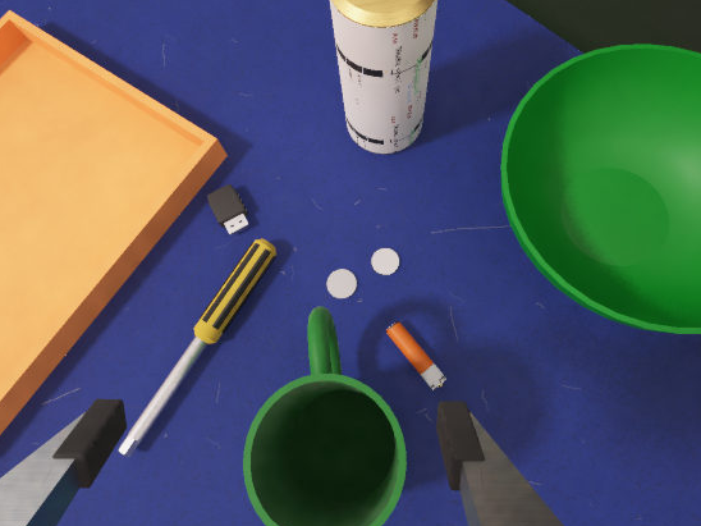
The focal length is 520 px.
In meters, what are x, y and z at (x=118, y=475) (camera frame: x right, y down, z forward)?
(-0.135, 0.123, 0.315)

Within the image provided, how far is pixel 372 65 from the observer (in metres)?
0.26

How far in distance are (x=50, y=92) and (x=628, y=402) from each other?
0.45 m

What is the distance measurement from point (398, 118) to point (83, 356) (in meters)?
0.25

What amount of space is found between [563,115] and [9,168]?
0.38 meters

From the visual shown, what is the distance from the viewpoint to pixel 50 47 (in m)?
0.38

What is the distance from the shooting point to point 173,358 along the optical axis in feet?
1.09

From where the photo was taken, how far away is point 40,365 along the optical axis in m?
0.32

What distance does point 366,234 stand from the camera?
0.34 m

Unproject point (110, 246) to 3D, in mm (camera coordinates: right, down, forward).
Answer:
(-160, -12, 351)

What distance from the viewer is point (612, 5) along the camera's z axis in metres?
0.57

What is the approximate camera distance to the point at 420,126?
0.35 metres

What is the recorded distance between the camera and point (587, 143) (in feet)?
1.12

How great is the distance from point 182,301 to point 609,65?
30.2cm

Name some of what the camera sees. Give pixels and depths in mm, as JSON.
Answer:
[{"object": "screwdriver", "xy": [207, 332], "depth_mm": 318}, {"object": "plug", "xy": [229, 209], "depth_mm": 344}, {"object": "coin", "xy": [342, 283], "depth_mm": 335}, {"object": "mug", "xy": [324, 452], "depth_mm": 307}, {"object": "bowl", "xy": [661, 190], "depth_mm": 334}, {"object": "battery", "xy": [416, 356], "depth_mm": 311}]
